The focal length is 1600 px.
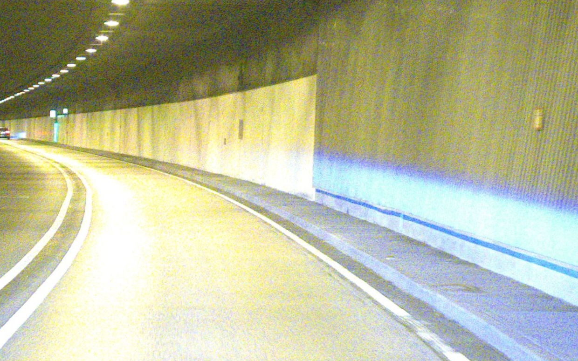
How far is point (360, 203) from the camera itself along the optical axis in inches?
1113

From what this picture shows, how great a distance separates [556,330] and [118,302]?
15.0ft

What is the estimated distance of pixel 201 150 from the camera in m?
63.0

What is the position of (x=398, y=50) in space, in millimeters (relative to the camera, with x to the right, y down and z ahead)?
(1643, -1947, 24087)

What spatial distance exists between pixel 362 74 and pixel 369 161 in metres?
1.96

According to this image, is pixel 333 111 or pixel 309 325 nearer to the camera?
pixel 309 325

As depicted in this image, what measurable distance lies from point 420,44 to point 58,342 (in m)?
11.8

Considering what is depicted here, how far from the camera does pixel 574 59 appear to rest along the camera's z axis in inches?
538

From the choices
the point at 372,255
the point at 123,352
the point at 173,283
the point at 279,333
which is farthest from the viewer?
the point at 372,255

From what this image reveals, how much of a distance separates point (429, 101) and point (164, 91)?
2295 inches

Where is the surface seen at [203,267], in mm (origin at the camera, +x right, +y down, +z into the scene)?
(-966, 974, 18005)

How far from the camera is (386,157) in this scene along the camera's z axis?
25.1 meters

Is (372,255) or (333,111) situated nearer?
(372,255)

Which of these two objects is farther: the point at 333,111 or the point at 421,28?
the point at 333,111

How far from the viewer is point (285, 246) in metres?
21.5

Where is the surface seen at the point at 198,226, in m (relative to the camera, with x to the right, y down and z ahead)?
(-1.45, 0.73, 25.54)

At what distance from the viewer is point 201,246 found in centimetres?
2123

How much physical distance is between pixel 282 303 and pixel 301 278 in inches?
97.6

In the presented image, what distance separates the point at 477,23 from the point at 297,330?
6.86 metres

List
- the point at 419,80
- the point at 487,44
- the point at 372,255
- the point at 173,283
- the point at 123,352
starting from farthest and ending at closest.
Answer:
the point at 419,80 → the point at 372,255 → the point at 487,44 → the point at 173,283 → the point at 123,352

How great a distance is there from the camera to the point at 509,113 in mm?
16290

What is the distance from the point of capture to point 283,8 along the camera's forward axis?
42074 mm

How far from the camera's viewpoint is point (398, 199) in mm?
23833
